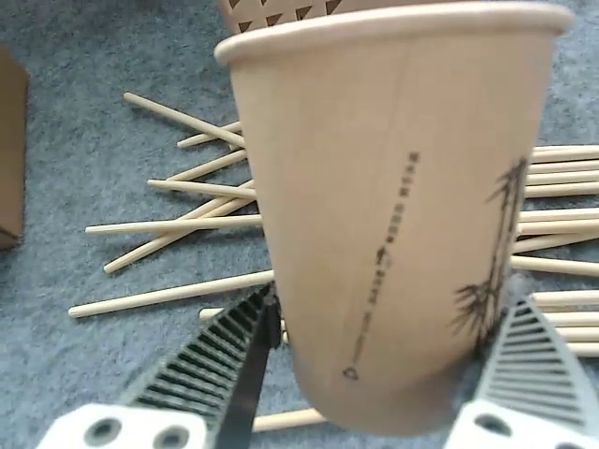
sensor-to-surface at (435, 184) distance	0.07 metres.
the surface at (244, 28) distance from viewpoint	0.22 metres.
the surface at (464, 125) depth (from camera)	0.07 metres.
